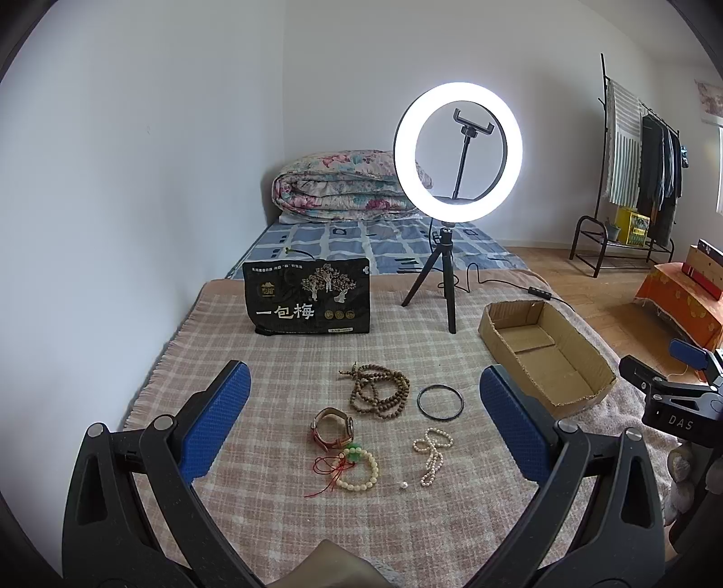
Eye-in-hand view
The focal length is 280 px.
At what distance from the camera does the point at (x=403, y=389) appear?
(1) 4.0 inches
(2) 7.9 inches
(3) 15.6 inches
(3)

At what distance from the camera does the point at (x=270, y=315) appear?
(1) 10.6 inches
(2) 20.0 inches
(2)

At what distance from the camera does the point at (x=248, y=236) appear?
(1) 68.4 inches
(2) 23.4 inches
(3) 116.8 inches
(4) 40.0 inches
(4)

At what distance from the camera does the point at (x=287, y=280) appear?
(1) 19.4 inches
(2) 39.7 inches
(1)

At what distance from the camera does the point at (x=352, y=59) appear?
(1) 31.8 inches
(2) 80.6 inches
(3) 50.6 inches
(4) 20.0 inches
(3)

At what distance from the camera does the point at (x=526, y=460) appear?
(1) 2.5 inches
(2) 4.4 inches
(1)

